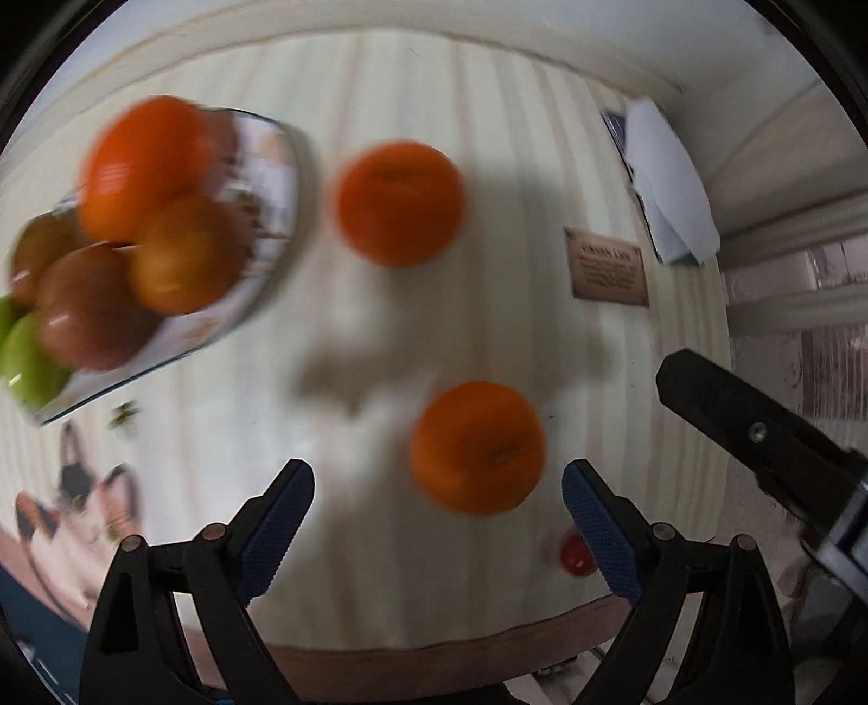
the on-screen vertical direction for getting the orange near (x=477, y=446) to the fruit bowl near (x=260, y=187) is up
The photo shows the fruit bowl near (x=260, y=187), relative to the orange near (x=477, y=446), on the left.
